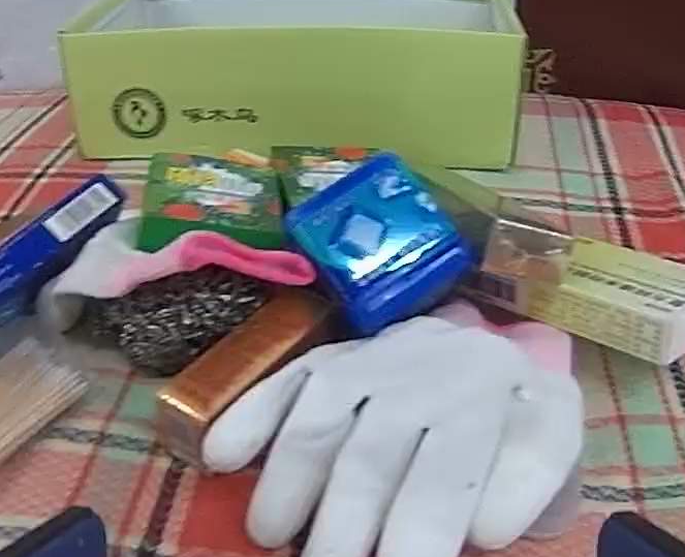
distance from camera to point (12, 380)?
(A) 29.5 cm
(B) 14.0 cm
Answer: (A) 29.5 cm
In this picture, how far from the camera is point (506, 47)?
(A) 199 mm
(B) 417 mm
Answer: (B) 417 mm
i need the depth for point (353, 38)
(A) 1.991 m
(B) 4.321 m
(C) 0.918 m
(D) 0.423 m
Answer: (D) 0.423 m
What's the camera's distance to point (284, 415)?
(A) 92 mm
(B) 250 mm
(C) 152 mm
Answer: (B) 250 mm
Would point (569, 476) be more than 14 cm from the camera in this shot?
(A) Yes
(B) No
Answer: (A) Yes
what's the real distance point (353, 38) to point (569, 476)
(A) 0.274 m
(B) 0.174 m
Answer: (A) 0.274 m
